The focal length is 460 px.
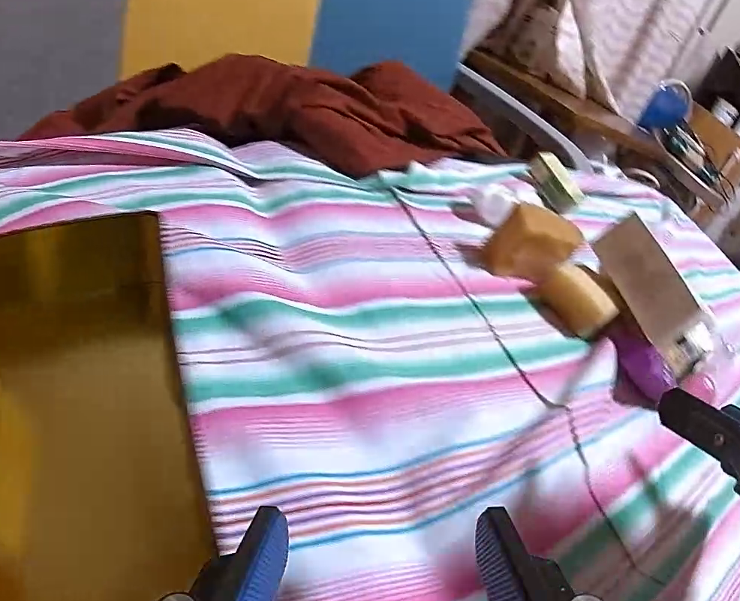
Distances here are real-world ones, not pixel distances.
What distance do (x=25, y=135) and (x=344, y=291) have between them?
0.587m

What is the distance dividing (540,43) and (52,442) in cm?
141.6

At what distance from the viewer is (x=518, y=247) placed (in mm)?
333

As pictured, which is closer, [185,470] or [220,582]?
[220,582]

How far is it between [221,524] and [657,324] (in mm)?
309

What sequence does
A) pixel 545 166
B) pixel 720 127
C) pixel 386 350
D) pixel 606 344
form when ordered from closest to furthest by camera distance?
pixel 386 350
pixel 606 344
pixel 545 166
pixel 720 127

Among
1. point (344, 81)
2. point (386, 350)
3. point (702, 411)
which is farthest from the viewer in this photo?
point (344, 81)

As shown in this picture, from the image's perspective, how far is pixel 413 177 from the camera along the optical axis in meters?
0.399

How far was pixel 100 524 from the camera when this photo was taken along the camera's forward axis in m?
0.149

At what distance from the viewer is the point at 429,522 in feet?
0.617

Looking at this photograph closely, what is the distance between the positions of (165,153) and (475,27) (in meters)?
1.114

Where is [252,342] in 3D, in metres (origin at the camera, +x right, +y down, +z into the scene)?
(-0.061, 0.020, 0.232)

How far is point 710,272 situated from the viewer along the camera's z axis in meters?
0.590

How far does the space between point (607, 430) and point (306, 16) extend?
2.960 feet

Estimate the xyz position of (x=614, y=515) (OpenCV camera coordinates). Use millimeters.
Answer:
(138, 114, 211)

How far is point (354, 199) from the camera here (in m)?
0.367

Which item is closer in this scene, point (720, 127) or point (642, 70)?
point (642, 70)

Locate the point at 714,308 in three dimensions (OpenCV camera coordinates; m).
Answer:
(0.458, -0.014, 0.494)

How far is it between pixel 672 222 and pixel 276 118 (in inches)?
25.23

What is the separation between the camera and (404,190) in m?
0.403

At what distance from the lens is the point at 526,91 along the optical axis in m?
1.098

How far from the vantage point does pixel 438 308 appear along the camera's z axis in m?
0.296

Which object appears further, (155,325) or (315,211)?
(315,211)
